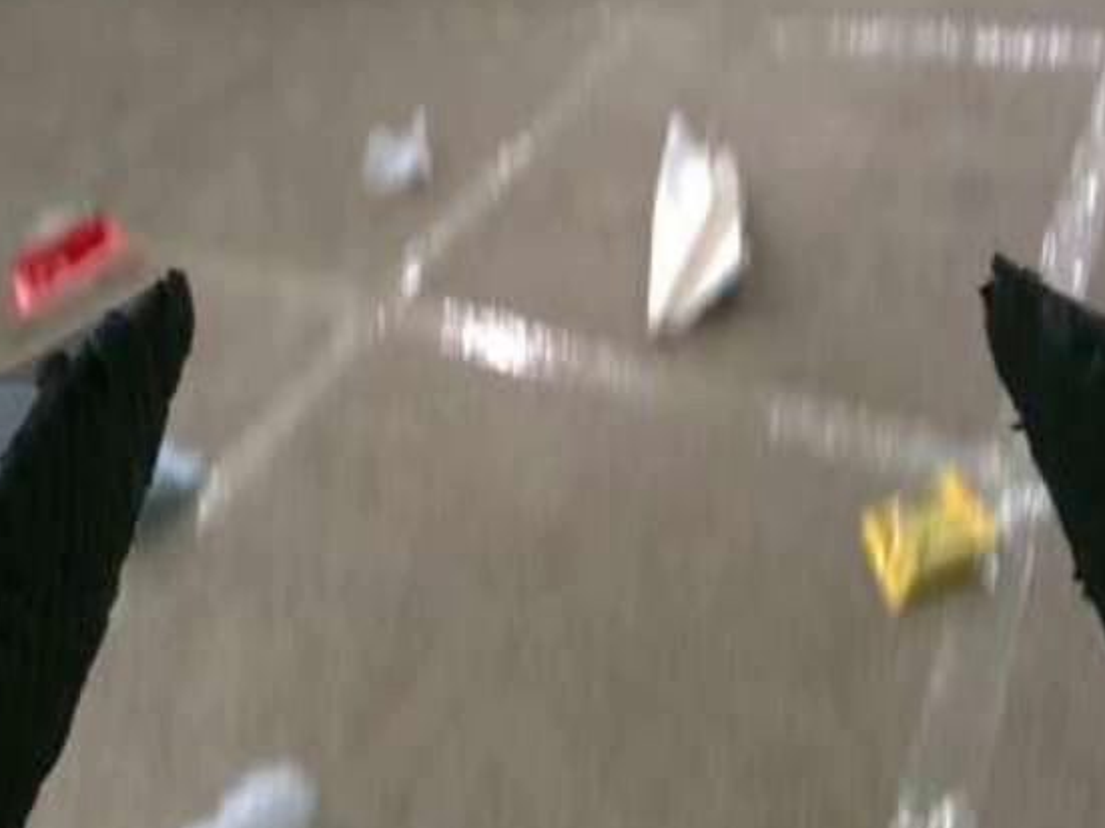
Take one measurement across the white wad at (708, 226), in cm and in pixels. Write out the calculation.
Physical size ≈ 9.0 cm
Edge pixels: (652, 223), (742, 229)
Size in the image = √((742 − 652)² + (229 − 223)²) = 90 px
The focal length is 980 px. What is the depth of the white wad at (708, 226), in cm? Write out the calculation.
Distance from the camera = focal length × physical size ÷ size in the image = 980 × 9.0 ÷ 90 = 98.0 cm
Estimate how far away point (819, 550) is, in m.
0.701
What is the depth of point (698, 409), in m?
0.827
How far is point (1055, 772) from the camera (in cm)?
55.5
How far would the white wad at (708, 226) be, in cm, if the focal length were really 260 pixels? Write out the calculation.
Distance from the camera = focal length × physical size ÷ size in the image = 260 × 9.0 ÷ 90 = 26.0 cm
